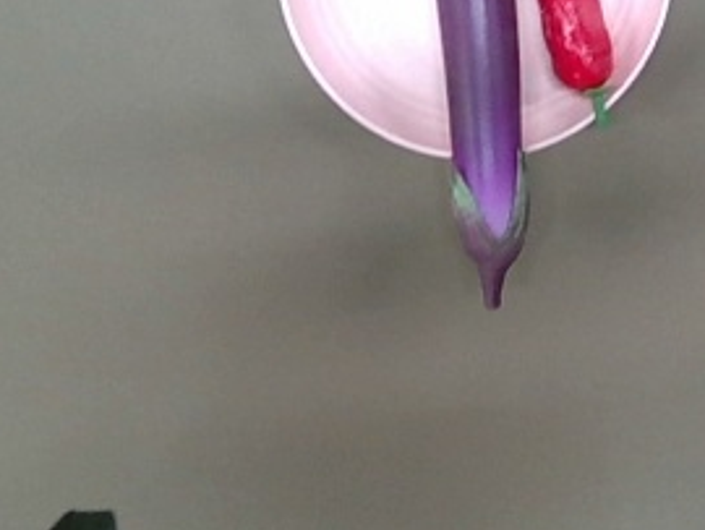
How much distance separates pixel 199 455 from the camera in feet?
2.067

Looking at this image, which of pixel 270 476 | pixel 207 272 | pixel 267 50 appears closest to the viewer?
pixel 267 50

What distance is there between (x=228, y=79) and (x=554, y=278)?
0.692 feet

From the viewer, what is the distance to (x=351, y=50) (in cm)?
52.1

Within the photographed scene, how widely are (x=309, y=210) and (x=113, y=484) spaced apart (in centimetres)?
21.1

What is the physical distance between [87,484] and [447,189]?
0.282m

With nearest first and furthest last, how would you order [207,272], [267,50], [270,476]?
[267,50], [207,272], [270,476]

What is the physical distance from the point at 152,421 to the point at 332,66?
243 millimetres

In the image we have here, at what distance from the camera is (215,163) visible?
56.3cm

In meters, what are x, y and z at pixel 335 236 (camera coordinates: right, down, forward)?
(-0.008, -0.017, 0.573)

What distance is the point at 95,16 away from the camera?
0.540 meters

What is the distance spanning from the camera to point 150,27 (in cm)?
54.0

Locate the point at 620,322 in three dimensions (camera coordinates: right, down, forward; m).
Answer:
(0.154, 0.033, 0.575)

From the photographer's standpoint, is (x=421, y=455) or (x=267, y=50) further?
(x=421, y=455)

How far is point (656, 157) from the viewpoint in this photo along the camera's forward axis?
0.538 meters

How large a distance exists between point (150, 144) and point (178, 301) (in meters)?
0.092

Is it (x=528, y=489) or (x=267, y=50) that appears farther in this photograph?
(x=528, y=489)

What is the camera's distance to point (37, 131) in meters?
0.566

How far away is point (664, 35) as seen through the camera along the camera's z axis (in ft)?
1.687

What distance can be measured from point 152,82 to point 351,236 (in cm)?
13.5

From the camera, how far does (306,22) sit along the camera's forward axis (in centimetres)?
51.2

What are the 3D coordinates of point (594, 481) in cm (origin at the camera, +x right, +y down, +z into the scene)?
(14.6, 13.0, 61.3)
